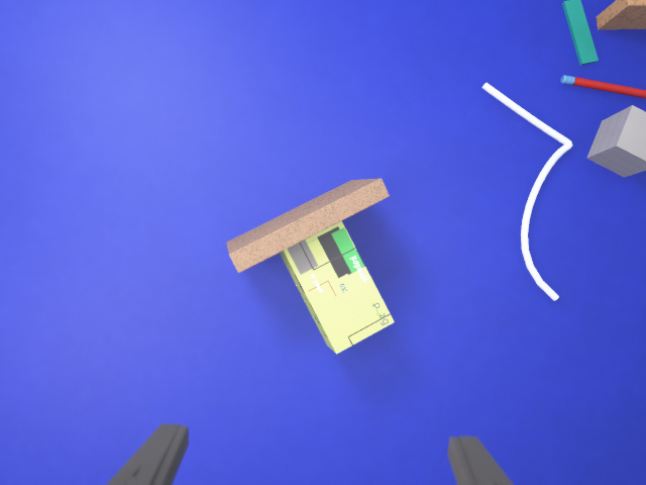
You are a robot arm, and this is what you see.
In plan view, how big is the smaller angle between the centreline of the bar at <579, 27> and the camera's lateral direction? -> 76°.
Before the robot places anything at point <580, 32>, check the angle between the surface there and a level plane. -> 0°.
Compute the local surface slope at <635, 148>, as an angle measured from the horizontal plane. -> 1°.
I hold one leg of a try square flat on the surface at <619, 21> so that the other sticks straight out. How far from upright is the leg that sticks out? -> 90°.
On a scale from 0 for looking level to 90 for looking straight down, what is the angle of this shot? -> 82°.
